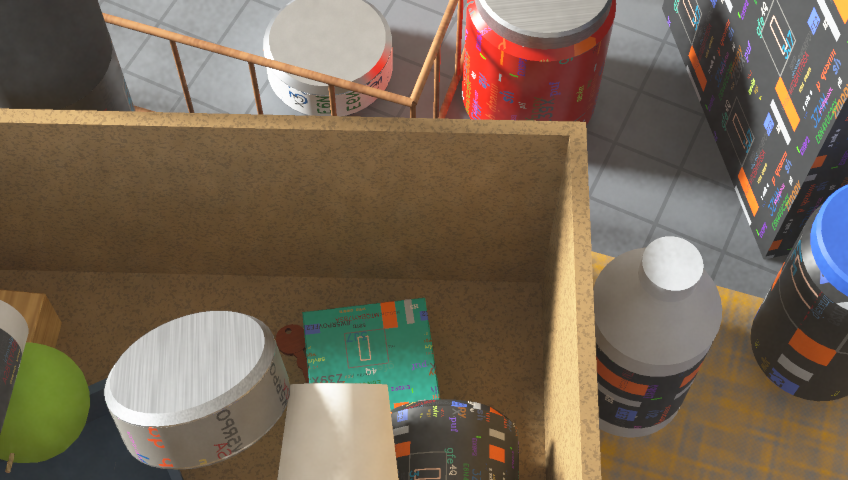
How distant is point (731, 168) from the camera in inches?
32.88

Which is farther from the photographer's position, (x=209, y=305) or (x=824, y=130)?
(x=209, y=305)

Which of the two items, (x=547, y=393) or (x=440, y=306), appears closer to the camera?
(x=547, y=393)

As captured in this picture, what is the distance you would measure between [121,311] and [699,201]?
371mm

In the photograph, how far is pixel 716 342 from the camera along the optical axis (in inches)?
30.88

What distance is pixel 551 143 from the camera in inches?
25.97

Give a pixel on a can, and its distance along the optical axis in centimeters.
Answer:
(198, 390), 59.8 centimeters

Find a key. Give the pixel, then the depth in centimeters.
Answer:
[293, 345], 77.5 centimeters

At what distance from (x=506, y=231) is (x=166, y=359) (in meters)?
0.218

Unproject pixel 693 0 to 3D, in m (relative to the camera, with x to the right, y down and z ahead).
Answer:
(0.176, -0.156, 0.842)

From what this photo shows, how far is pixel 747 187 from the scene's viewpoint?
2.671ft

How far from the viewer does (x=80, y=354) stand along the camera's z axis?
775mm

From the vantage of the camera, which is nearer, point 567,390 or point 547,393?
point 567,390

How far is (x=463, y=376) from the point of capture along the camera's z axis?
770 millimetres

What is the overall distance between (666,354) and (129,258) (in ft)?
1.086

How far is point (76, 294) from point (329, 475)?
0.266 metres

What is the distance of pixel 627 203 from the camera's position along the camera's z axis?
0.832 meters

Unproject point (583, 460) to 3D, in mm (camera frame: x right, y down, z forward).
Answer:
(71, 98, 572)

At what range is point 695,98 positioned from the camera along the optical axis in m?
0.871
